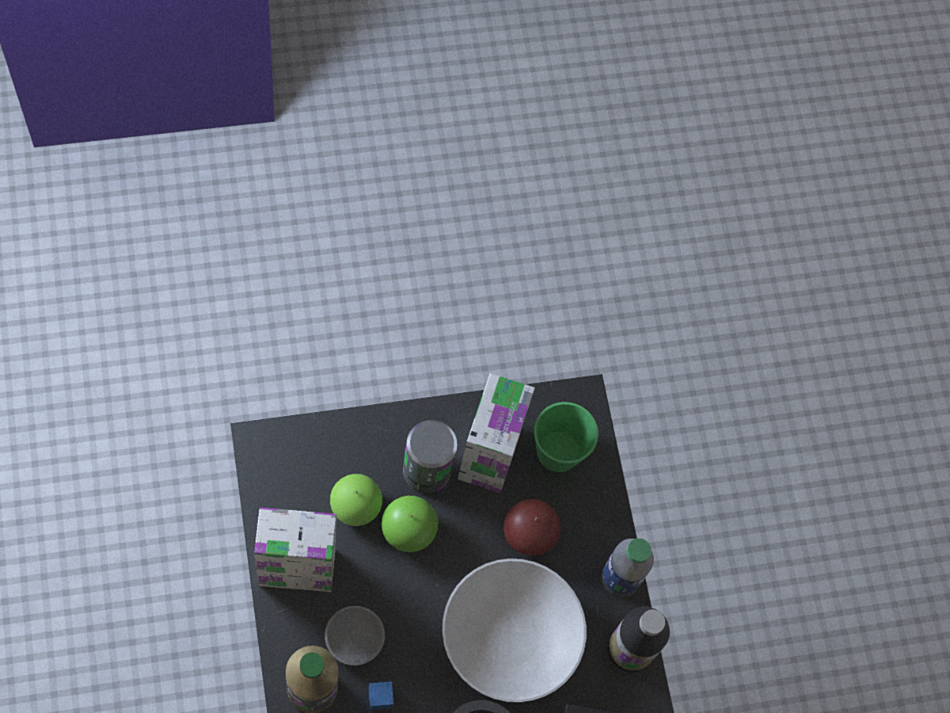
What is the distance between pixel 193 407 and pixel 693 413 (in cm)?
92.6

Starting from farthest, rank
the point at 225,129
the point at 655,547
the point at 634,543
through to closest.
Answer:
the point at 225,129 → the point at 655,547 → the point at 634,543

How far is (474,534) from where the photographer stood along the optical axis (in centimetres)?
229.3

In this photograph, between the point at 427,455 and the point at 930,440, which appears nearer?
the point at 427,455

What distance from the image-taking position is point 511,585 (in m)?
2.26

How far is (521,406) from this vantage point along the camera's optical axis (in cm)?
219.4

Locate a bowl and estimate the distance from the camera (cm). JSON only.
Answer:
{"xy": [355, 635], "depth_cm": 222.4}

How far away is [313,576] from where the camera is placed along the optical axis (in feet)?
7.13

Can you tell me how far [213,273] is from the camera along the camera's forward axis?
10.438 ft

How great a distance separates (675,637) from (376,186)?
1.03 meters

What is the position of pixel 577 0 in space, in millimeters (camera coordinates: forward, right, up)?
(3476, 211, 733)

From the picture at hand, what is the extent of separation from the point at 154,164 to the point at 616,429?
1.02 meters

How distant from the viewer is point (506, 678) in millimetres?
2216

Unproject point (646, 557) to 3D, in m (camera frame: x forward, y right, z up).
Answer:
(2.151, 0.219, -0.256)

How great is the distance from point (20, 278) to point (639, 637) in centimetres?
155.3

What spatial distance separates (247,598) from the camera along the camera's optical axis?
2.96 metres

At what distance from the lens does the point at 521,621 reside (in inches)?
88.58

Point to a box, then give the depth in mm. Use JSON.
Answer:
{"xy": [295, 549], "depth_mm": 2094}

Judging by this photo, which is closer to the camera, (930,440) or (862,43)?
(930,440)
